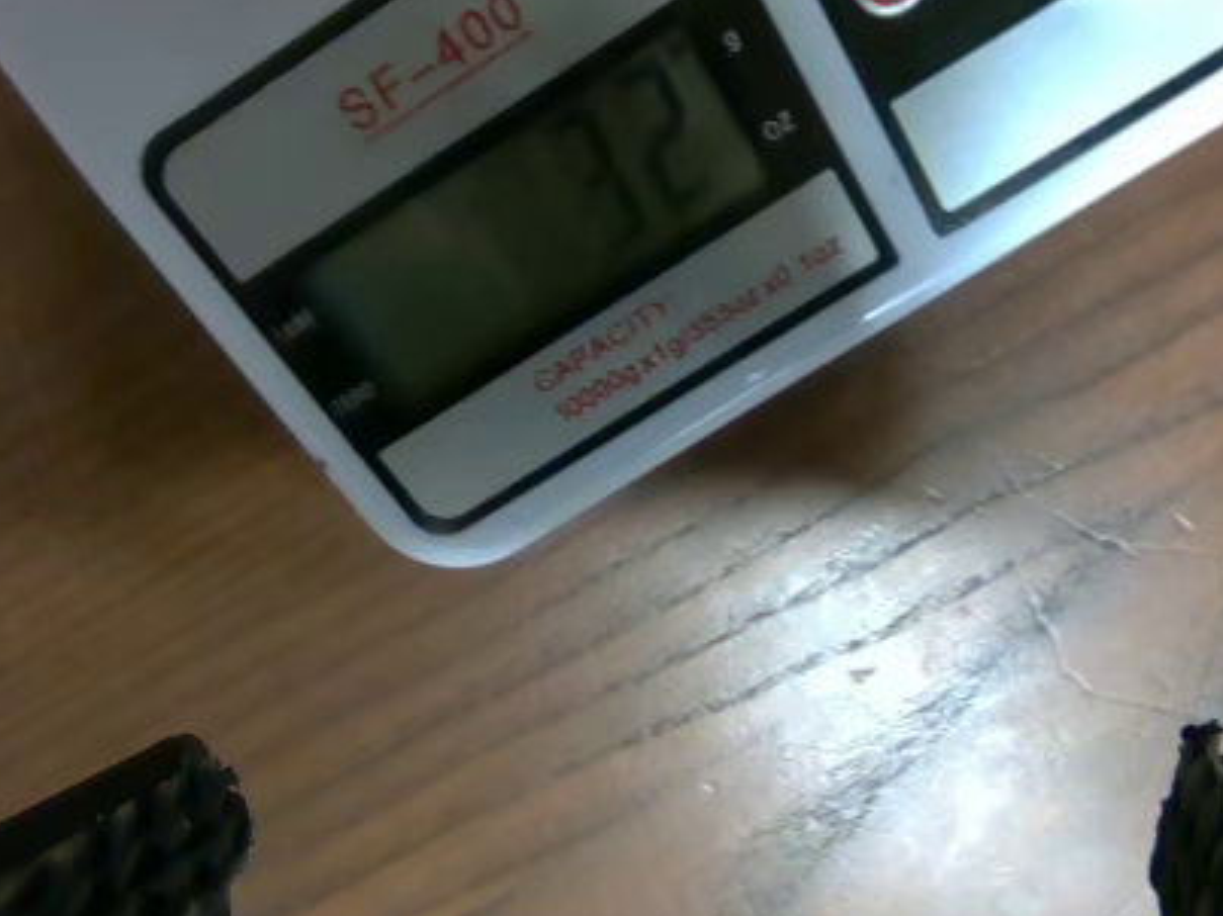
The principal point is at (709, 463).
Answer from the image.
(1) Tell me the x, y and z of the display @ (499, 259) as seen from the camera, in centimetres, with x forward, y left, z up.
Solution: [11.5, 2.5, 2.4]
